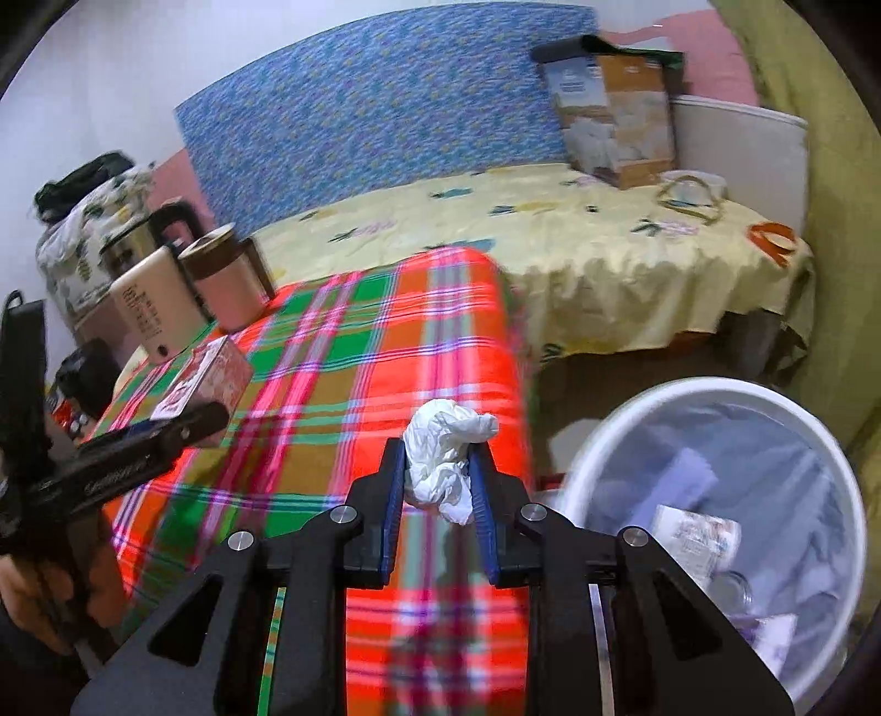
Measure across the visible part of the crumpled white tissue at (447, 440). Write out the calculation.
Real size ~ 3.6 cm
Edge pixels: (428, 508), (458, 404)
Apparent size = sqrt((458 - 428)**2 + (508 - 404)**2) = 108 px
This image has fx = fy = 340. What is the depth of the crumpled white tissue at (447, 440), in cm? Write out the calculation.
Depth = focal length * real size / apparent size = 340 * 3.6 / 108 = 11.3 cm
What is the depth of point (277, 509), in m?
0.190
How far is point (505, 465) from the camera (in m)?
0.187
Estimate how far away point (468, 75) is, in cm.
98.4
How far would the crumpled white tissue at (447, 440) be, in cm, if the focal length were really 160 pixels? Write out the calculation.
Depth = focal length * real size / apparent size = 160 * 3.6 / 108 = 5.3 cm
